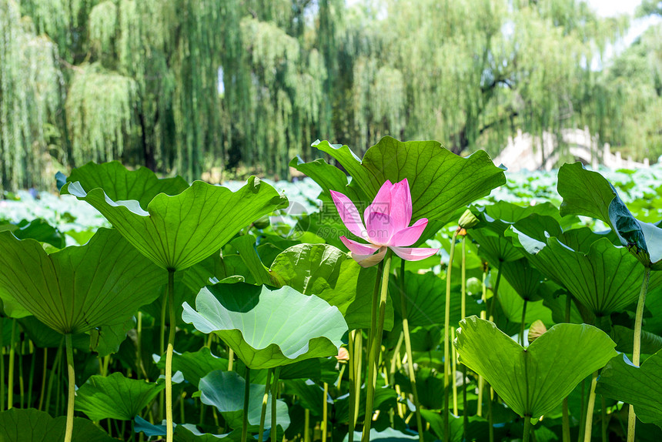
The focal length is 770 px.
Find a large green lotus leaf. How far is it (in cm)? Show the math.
Pixel: (179, 217)
Opposite edges: (61, 191), (285, 205)
Apparent size = √((285 − 61)² + (205 − 191)²) = 224 px
Actual size ≈ 46.5 cm
Depth = focal length × actual size / apparent size = 770 × 46.5 / 224 = 159.8 cm
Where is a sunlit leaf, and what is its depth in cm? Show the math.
Pixel: (533, 363)
Opposite edges: (461, 359), (606, 363)
Apparent size = √((606 − 461)² + (363 − 359)²) = 145 px
Actual size ≈ 27.8 cm
Depth = focal length × actual size / apparent size = 770 × 27.8 / 145 = 147.6 cm
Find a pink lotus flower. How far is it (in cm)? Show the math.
Pixel: (383, 226)
Opposite edges: (336, 207), (438, 249)
Apparent size = √((438 − 336)² + (249 − 207)²) = 110 px
Actual size ≈ 21.4 cm
Depth = focal length × actual size / apparent size = 770 × 21.4 / 110 = 149.8 cm
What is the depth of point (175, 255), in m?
1.604
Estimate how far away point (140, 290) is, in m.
1.723
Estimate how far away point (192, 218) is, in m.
1.588
